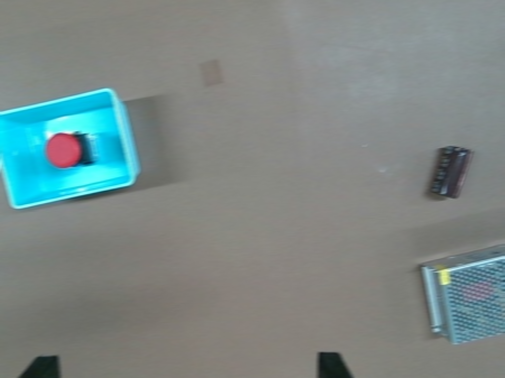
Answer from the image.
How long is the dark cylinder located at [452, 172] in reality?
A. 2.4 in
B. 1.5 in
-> A.
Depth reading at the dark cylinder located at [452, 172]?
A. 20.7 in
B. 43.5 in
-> A.
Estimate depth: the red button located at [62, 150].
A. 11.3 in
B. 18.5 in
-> B.
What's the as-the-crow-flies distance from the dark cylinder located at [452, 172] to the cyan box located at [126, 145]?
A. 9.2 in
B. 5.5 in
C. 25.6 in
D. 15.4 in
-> D.
